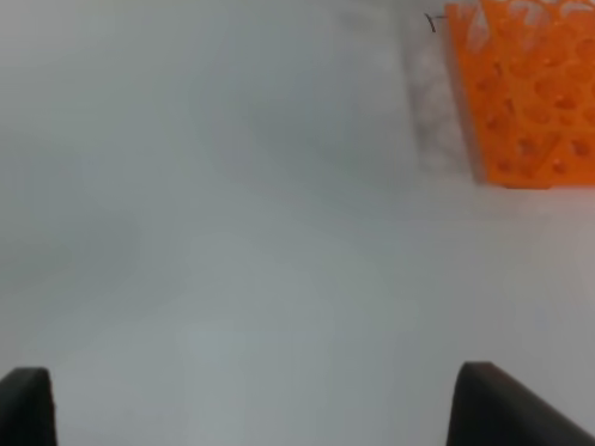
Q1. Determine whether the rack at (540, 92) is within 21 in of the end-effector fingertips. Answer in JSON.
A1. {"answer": true}

